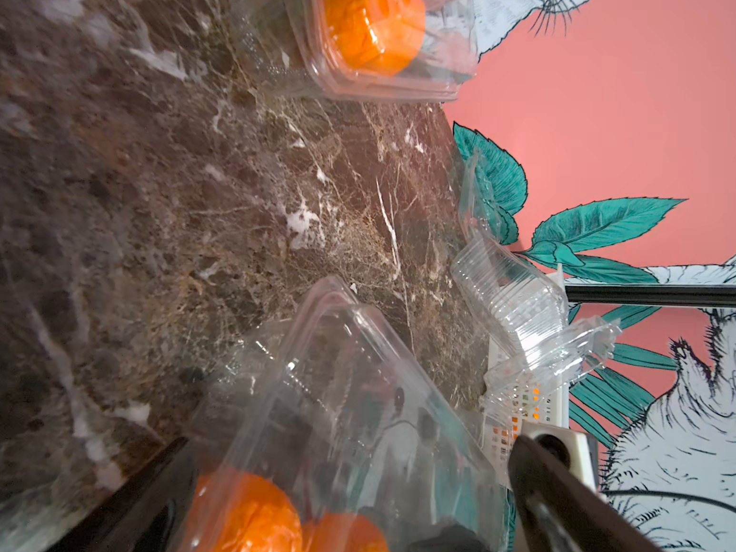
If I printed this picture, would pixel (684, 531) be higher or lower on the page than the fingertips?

In the picture, pixel (684, 531) appears lower than the fingertips.

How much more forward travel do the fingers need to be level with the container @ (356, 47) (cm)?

12.3 cm or so.

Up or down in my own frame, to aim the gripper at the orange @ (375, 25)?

Move the gripper up.

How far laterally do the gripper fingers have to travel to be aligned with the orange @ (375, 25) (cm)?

Close to 1.2 cm to the right.

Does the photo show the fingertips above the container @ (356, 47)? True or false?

False.

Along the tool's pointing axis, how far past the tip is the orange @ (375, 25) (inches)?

It's 4.8 in.

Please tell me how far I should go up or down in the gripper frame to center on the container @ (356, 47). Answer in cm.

Move the gripper 10.9 cm up.

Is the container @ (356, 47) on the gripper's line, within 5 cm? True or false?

False

